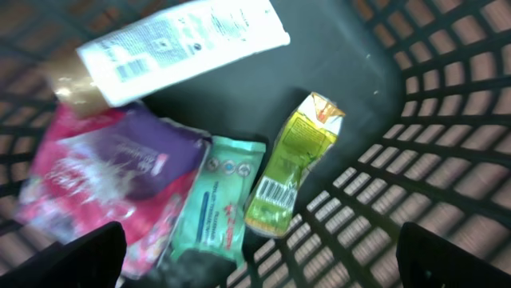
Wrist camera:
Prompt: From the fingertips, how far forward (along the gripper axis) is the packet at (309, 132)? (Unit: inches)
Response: The approach-axis offset between the TCP and the packet at (309, 132) is 5.6 in.

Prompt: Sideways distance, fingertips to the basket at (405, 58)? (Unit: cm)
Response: Measured sideways from the fingers, the position of the basket at (405, 58) is 15.1 cm right.

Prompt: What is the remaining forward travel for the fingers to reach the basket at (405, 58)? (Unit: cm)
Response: The basket at (405, 58) lies ahead of the gripper tips, along the gripper axis, by 20.3 cm.

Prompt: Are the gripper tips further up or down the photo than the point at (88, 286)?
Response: The gripper tips are further up in the photo.

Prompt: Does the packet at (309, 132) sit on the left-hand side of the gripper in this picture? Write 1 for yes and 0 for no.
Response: 0

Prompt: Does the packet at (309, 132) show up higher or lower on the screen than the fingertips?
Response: In the 2D image, the packet at (309, 132) appears higher than the fingertips.

